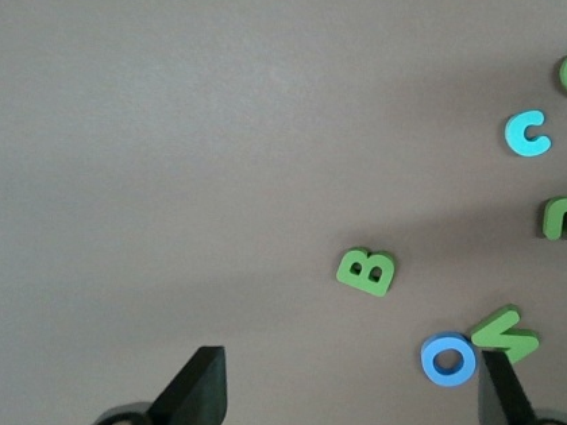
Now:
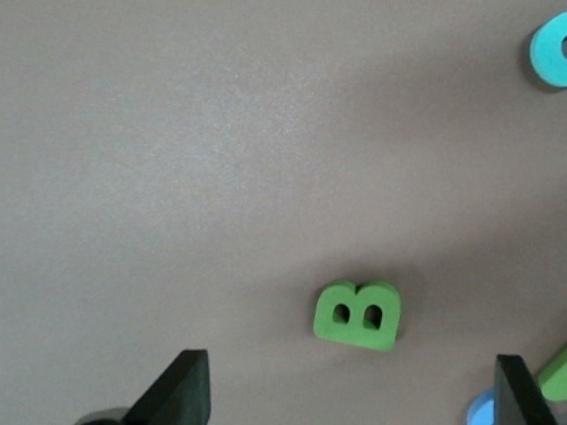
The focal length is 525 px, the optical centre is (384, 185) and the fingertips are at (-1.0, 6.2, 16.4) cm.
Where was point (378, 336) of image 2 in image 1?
[376, 287]
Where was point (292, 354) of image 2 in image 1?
[317, 288]
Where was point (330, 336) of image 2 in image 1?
[346, 281]
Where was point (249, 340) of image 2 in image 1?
[289, 275]
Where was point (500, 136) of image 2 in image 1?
[476, 176]
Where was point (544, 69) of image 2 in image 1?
[512, 142]
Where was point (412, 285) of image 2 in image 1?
[403, 257]
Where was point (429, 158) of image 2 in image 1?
[430, 180]
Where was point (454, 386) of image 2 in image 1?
[417, 327]
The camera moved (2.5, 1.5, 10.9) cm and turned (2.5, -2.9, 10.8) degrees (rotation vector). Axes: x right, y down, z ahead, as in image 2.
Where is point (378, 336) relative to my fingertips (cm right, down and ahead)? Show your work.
Same point in image 1: (376, 287)
Lens distortion: small
Corrected for the turn = (376, 287) rotated by (-2.5, 2.9, -10.8) degrees = (424, 308)
Parallax in x = 424 - 378 = 46 px
Pixels from centre = 424 - 384 = 40 px
Depth = (focal length * move right - pixels from centre * move ahead) / parallax = (525 * 2.5 - 40 * 10.9) / 46 = (1312.5 - 436) / 46 = 876.5 / 46 = 19.1 cm
Right of the camera = (x - centre x) * depth / focal length = (378 - 384) * 19.1 / 525 = -0.2 cm
Down from the camera = (y - centre y) * depth / focal length = (336 - 185) * 19.1 / 525 = 5.5 cm
From the fingertips = (right, down, depth) - fingertips = (-0.2, 5.5, 19.1) - (-1.0, 6.2, 16.4) = (0.8, -0.7, 2.7) cm
Is that point where the fingertips would close? no
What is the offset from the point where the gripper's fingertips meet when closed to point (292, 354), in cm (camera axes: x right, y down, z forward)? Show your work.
Same point in image 1: (317, 288)
Lens distortion: small
Corrected for the turn = (317, 288) rotated by (-2.5, 2.9, -10.8) degrees = (366, 320)
Parallax in x = 366 - 292 = 74 px
Pixels from centre = 366 - 384 = -18 px
Depth = (focal length * move right - pixels from centre * move ahead) / parallax = (525 * 2.5 - (-18) * 10.9) / 74 = (1312.5 - (-196.2)) / 74 = 1508.7 / 74 = 20.4 cm
Right of the camera = (x - centre x) * depth / focal length = (292 - 384) * 20.4 / 525 = -3.6 cm
Down from the camera = (y - centre y) * depth / focal length = (354 - 185) * 20.4 / 525 = 6.6 cm
From the fingertips = (right, down, depth) - fingertips = (-3.6, 6.6, 20.4) - (-1.0, 6.2, 16.4) = (-2.6, 0.4, 4.0) cm
Is that point where the fingertips would close? no
